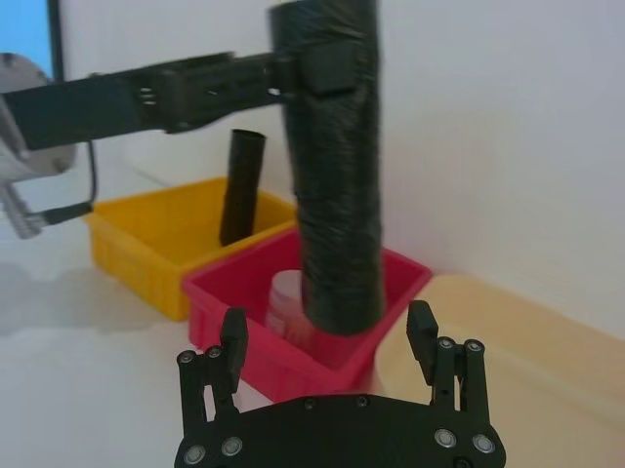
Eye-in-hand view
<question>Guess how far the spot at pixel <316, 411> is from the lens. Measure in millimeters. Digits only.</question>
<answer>113</answer>
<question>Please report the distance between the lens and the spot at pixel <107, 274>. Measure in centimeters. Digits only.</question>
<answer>43.9</answer>
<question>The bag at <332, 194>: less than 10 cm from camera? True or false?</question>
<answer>false</answer>
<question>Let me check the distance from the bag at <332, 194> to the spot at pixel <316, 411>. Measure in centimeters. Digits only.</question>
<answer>9.4</answer>
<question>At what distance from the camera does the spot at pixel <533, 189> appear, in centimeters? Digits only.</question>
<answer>39.9</answer>
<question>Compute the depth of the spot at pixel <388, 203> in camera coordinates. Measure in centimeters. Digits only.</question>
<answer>49.0</answer>
